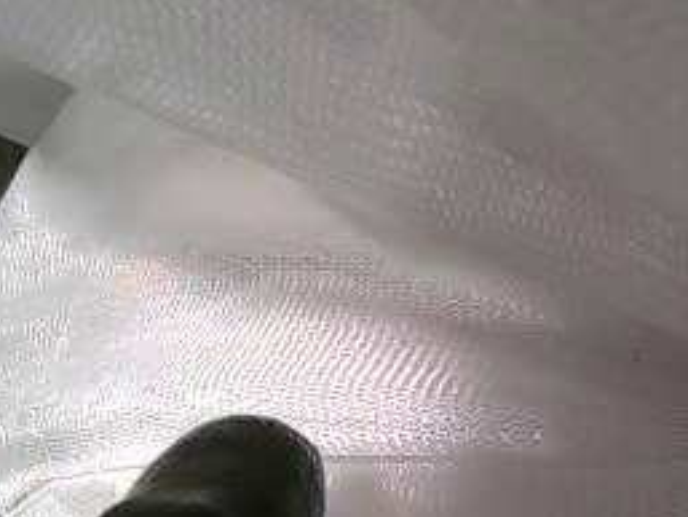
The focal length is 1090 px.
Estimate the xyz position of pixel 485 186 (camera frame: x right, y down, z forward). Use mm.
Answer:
(14, -7, 106)

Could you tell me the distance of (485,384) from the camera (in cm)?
13.1

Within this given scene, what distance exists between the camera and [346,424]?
0.471 ft

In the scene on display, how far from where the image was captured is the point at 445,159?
10.4cm

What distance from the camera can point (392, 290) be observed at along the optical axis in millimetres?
147

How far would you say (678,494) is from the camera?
11.0 cm

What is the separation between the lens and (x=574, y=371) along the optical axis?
0.408ft

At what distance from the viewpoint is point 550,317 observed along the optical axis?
12.7 centimetres

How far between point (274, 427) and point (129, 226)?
140mm

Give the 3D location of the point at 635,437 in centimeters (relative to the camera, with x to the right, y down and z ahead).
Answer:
(3.3, 2.0, 11.7)

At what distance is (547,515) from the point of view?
0.388 ft

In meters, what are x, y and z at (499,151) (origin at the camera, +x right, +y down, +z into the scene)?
(0.014, -0.009, 0.096)

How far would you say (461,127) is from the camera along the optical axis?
0.309ft
